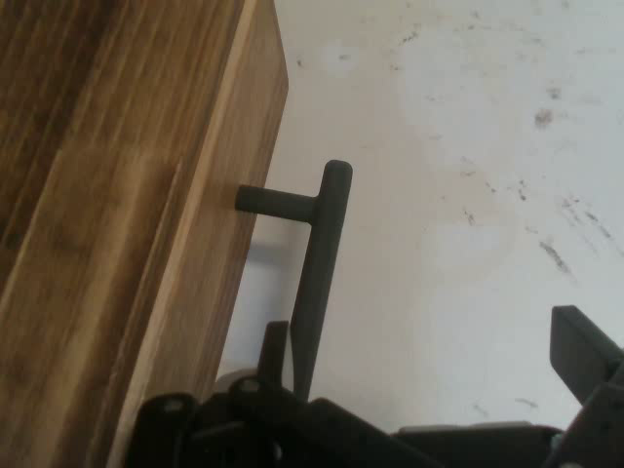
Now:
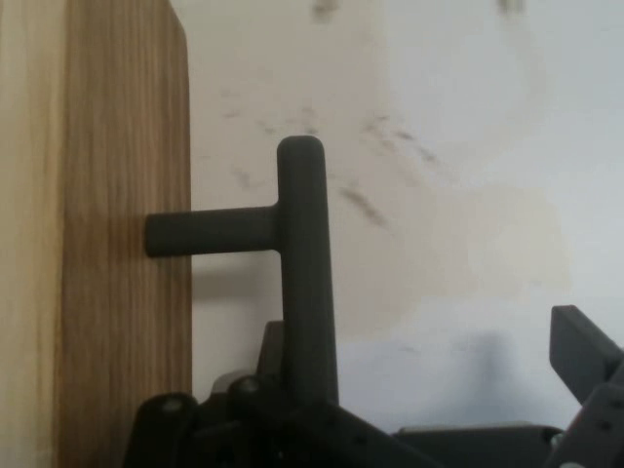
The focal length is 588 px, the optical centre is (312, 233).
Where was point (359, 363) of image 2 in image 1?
[536, 364]
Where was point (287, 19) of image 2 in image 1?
[519, 119]
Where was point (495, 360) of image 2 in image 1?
out of view
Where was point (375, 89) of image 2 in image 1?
[576, 180]
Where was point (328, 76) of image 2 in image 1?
[543, 163]
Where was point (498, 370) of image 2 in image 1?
out of view
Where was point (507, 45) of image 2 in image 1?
out of view
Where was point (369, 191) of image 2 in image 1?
[561, 248]
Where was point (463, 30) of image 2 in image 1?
out of view
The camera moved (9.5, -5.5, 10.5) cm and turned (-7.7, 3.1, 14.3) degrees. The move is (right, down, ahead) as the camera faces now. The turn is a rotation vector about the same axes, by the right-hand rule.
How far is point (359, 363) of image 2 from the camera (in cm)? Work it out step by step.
Same point in image 1: (536, 364)
Lens distortion: small
Without the rotation = (536, 364) rotated by (7.7, -3.1, -14.3) degrees = (512, 229)
Parallax in x = 512 - 359 = 153 px
Pixels from centre = 512 - 312 = 200 px
Depth = (focal length * move right - pixels from centre * move ahead) / parallax = (588 * 9.5 - 200 * 10.5) / 153 = (5586 - 2100) / 153 = 3486 / 153 = 22.8 cm
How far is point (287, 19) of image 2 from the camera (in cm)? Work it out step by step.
Same point in image 1: (519, 119)
Lens distortion: small
Without the rotation = (519, 119) rotated by (7.7, -3.1, -14.3) degrees = (447, -8)
Parallax in x = 447 - 287 = 160 px
Pixels from centre = 447 - 312 = 135 px
Depth = (focal length * move right - pixels from centre * move ahead) / parallax = (588 * 9.5 - 135 * 10.5) / 160 = (5586 - 1417.5) / 160 = 4168.5 / 160 = 26.1 cm
